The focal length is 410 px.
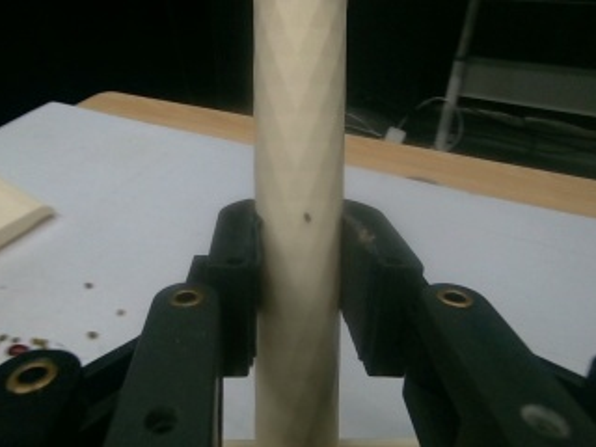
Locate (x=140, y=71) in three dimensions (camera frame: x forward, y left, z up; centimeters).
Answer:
(121.9, 49.0, 47.3)

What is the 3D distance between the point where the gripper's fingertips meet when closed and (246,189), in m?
0.29

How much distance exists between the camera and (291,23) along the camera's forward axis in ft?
0.28

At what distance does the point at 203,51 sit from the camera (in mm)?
1459

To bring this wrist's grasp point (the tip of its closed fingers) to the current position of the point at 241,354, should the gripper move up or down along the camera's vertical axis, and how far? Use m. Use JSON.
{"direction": "down", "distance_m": 0.020}

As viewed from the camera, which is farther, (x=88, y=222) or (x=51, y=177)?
(x=51, y=177)

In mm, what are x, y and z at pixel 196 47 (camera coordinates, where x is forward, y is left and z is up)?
(1419, 364, 631)

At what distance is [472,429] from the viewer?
5.5 cm

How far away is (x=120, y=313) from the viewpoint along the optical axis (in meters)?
0.28

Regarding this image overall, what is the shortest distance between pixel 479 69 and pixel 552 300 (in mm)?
1475

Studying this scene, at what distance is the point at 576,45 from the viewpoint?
1.39m

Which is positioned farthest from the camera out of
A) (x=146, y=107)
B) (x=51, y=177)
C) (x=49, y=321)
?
(x=146, y=107)

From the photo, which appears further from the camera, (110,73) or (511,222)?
(110,73)

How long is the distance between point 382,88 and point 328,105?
1864 mm

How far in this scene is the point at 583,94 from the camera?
1.46 meters

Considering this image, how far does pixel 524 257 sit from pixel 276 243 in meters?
0.29

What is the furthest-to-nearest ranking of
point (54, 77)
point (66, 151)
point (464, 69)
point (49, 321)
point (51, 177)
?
point (464, 69) → point (54, 77) → point (66, 151) → point (51, 177) → point (49, 321)

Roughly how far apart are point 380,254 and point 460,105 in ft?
5.76

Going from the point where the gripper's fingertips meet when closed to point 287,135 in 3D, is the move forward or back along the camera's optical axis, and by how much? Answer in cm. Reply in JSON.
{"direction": "back", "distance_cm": 2.3}

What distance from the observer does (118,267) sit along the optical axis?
319 mm

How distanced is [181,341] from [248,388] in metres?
0.20

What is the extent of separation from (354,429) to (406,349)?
168 millimetres

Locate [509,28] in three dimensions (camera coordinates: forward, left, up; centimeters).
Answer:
(143.7, -71.7, 66.5)

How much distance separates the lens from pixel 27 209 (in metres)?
0.38

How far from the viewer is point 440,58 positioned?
159.3 centimetres

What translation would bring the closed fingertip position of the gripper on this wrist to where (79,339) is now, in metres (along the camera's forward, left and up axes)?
(0.154, 0.150, -0.074)
